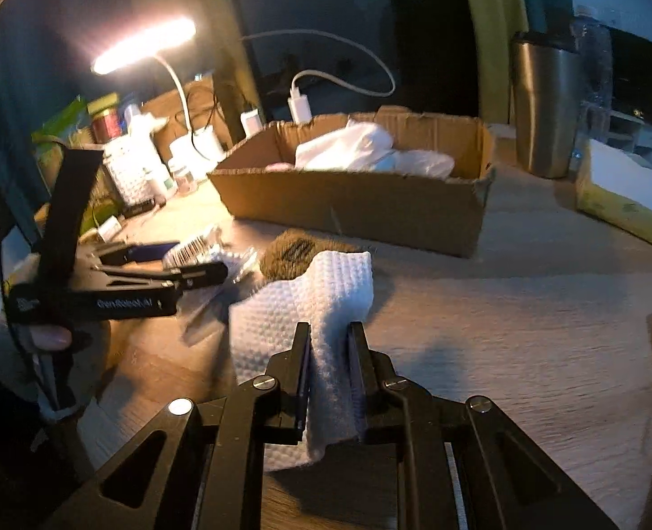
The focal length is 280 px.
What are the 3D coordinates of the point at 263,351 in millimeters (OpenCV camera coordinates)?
(-32, 44, 135)

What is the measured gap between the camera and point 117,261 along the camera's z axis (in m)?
0.190

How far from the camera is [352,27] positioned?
0.554 meters

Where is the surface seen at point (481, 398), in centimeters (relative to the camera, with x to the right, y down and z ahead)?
(4.6, 4.0, 6.5)

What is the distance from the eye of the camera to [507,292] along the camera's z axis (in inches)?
6.15

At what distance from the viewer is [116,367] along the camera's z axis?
0.593ft

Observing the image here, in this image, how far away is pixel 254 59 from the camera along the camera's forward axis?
490 millimetres

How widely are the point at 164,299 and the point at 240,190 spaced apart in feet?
0.476

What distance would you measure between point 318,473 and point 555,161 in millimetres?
352

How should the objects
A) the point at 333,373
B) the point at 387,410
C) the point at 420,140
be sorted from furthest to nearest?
the point at 420,140
the point at 333,373
the point at 387,410

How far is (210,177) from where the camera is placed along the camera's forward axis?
0.829 feet

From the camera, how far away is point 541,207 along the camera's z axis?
0.201 metres

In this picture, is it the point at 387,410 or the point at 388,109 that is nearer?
the point at 387,410

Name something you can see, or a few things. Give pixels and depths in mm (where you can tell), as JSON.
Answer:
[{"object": "table", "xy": [533, 323], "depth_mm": 135}, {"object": "lamp", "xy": [143, 49]}, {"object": "white cloth", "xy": [306, 304], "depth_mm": 134}]

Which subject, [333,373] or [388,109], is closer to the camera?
[333,373]

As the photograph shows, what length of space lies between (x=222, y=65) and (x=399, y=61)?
496 mm

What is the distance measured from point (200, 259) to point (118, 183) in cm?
33.1

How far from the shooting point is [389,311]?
0.569 ft
